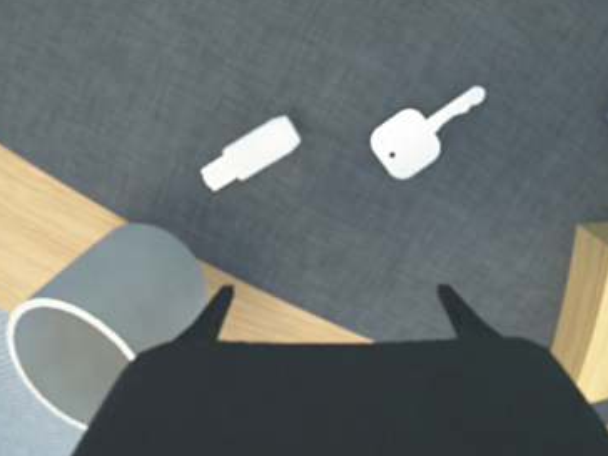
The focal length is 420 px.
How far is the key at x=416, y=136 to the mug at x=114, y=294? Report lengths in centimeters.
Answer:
15.2
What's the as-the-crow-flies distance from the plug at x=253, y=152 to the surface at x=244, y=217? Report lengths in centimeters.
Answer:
3.9
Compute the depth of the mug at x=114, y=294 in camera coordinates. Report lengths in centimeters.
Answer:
15.6
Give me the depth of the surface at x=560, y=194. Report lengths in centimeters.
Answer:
19.8
